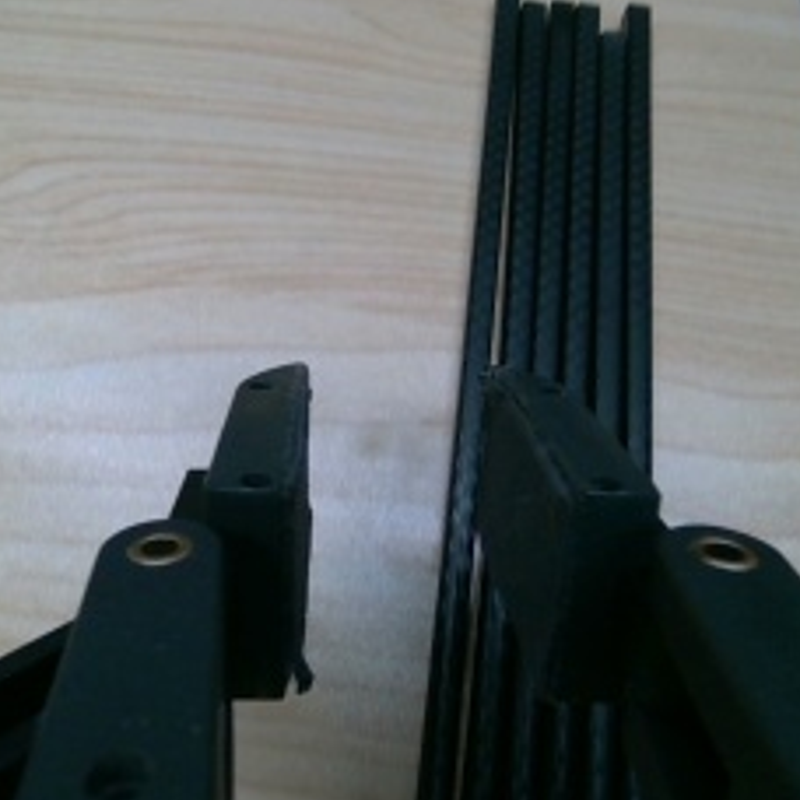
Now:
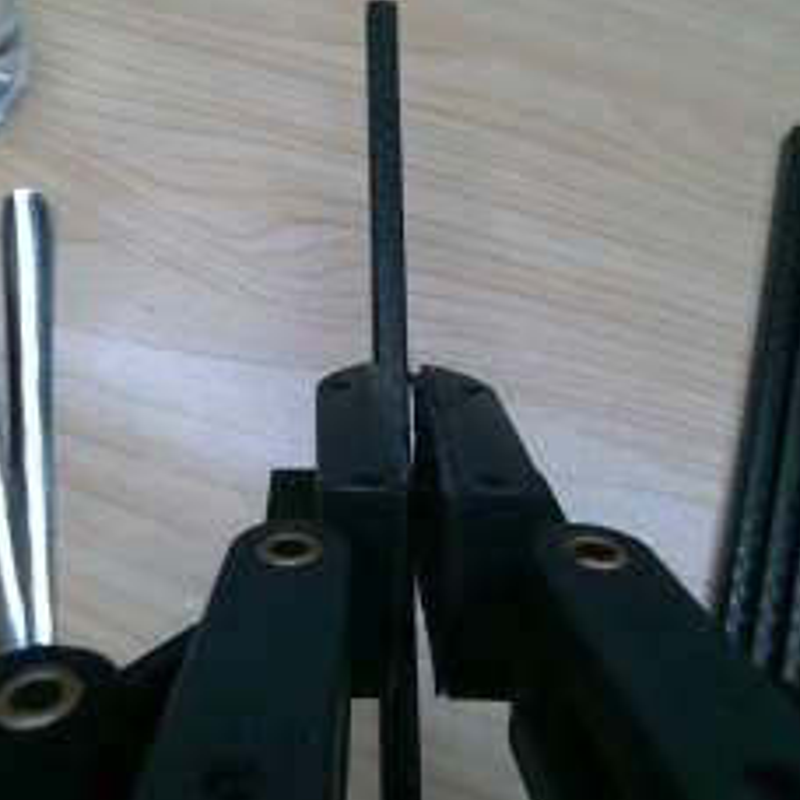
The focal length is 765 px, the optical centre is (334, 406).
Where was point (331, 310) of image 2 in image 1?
[78, 239]
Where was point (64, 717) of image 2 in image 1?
on the gripper
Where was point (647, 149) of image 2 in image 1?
[384, 45]
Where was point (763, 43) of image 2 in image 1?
out of view
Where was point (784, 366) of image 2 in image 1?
[533, 211]
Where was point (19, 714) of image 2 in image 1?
on the gripper
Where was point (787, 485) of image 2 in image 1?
[548, 316]
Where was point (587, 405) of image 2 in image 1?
[347, 280]
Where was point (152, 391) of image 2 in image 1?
out of view
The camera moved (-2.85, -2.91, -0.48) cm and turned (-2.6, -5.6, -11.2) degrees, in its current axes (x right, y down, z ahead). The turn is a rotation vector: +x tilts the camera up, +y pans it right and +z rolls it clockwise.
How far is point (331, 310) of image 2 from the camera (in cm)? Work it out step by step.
Same point in image 1: (78, 239)
Lens distortion: small
Corrected for the turn = (78, 239) rotated by (2.6, 5.6, 11.2) degrees = (195, 168)
Parallax in y = 168 - 310 = -142 px
Pixels from centre = 168 - 406 = -238 px
Depth = (focal length * move down - pixels from centre * move ahead) / parallax = (765 * (-2.91) - (-238) * (-0.48)) / (-142) = (-2226.15 - 114.24) / (-142) = -2340.39 / (-142) = 16.5 cm
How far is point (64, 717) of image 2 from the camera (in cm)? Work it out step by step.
Same point in image 1: it moves with the camera, so can't triangulate
Depth: about 5.5 cm
